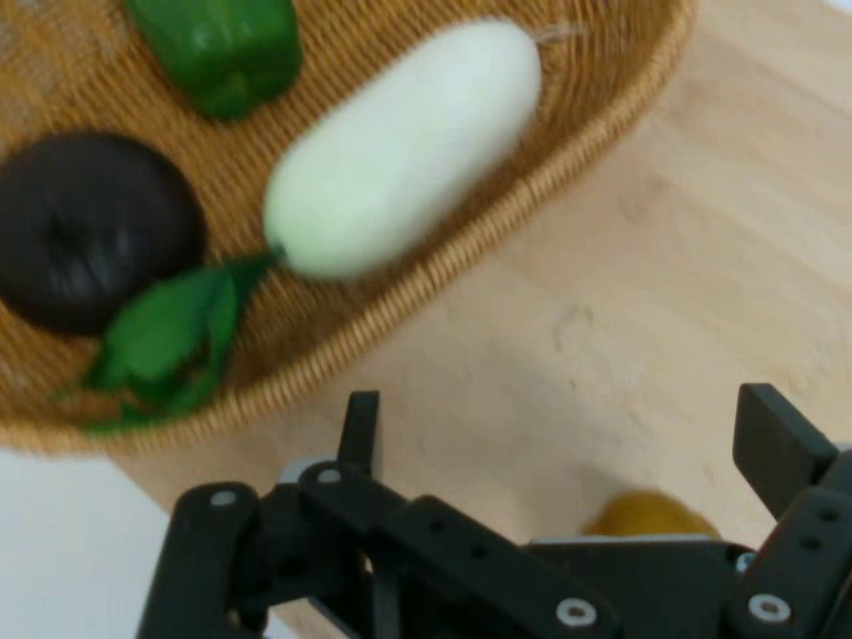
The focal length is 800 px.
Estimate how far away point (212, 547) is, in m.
0.115
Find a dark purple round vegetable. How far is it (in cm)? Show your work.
Location: (101, 218)
Edge pixels: (102, 133), (102, 332)
Span in pixels = 332 - 133 = 199 px
True span: about 7.4 cm
Distance from the camera = focal length * true span / span in pixels = 800 * 7.4 / 199 = 29.7 cm
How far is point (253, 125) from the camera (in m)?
0.350
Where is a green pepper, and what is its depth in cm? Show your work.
Location: (232, 52)
Edge pixels: (160, 59), (301, 59)
Span in pixels = 301 - 160 = 141 px
True span: about 5.5 cm
Distance from the camera = focal length * true span / span in pixels = 800 * 5.5 / 141 = 31.2 cm
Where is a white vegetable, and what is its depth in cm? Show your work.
Location: (394, 159)
Edge pixels: (286, 254), (531, 39)
Span in pixels = sqrt((531 - 286)^2 + (254 - 39)^2) = 326 px
True span: about 12.7 cm
Distance from the camera = focal length * true span / span in pixels = 800 * 12.7 / 326 = 31.2 cm
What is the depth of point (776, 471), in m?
0.165
